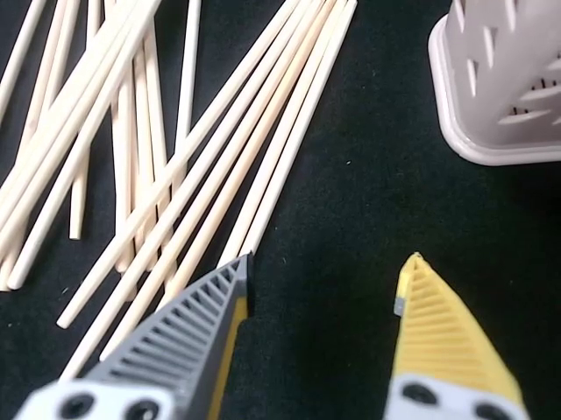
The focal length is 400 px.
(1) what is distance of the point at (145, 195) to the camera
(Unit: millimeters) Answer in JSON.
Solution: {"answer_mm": 164}
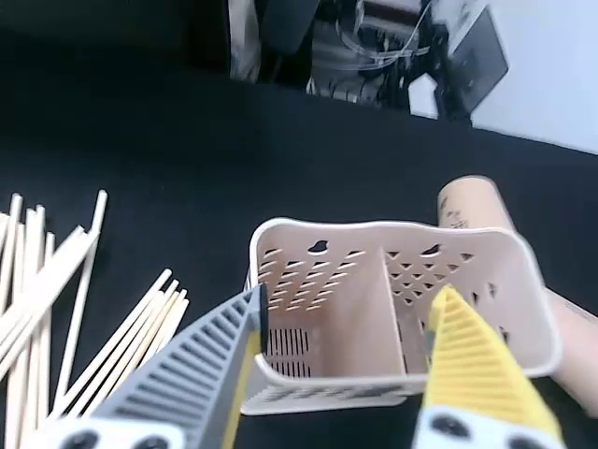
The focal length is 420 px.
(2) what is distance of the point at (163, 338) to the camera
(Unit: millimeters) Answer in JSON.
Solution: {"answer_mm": 310}
